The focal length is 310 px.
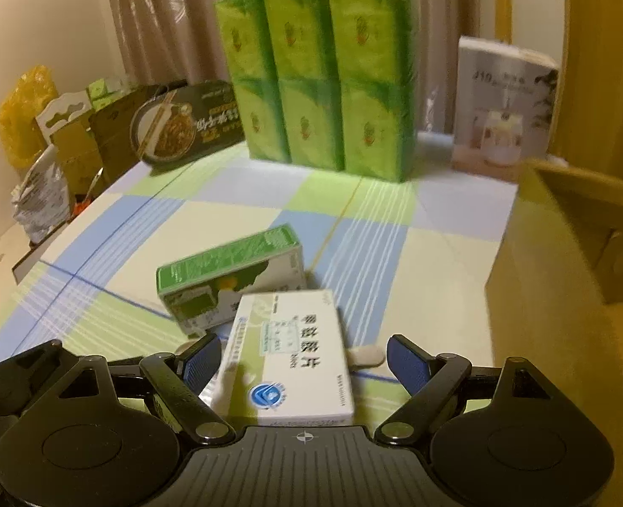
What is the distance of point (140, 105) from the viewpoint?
104.6 cm

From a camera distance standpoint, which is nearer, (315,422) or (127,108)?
(315,422)

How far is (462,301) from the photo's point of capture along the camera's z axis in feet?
0.802

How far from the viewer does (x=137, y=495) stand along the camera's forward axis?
0.034 metres

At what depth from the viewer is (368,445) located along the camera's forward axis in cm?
5.3

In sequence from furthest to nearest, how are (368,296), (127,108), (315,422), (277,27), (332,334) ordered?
(127,108), (277,27), (368,296), (332,334), (315,422)

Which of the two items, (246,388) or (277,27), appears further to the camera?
(277,27)

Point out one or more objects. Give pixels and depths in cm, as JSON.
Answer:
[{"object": "white box", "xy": [288, 357], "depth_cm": 17.0}]

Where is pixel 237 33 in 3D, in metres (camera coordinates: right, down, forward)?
(-0.094, -0.288, 0.332)

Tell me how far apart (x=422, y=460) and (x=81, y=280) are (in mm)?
396

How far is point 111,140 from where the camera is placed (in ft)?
3.030

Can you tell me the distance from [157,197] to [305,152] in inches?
8.88

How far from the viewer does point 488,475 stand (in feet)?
0.128

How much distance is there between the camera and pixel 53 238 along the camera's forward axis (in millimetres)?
696

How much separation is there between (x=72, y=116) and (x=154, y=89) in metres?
0.411

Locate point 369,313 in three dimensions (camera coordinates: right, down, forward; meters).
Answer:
(0.047, 0.048, 0.248)

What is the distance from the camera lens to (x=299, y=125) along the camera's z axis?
15.58 inches

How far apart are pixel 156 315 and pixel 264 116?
29.8cm
